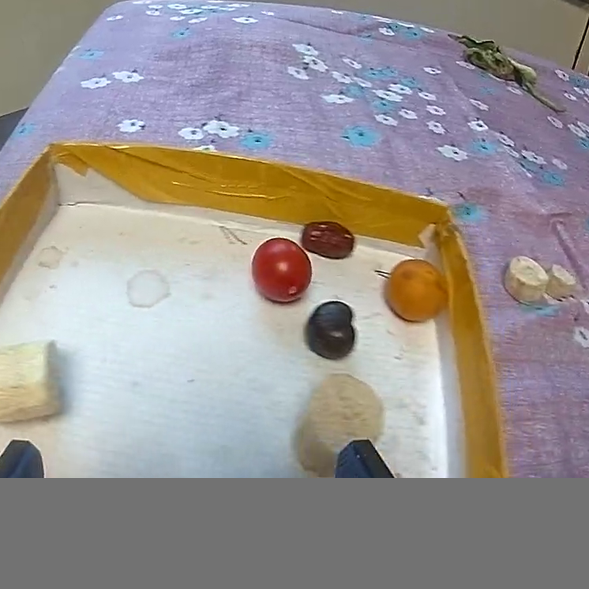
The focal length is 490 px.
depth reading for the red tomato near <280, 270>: 231 millimeters
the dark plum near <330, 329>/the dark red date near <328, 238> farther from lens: The dark red date
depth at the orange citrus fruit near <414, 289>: 239 millimeters
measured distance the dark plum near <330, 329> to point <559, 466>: 143 millimeters
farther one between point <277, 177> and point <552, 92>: Point <552, 92>
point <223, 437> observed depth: 185 millimeters
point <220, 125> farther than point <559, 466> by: 165 millimeters
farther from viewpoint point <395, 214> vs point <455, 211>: Point <455, 211>
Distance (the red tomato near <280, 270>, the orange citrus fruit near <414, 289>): 69 millimeters
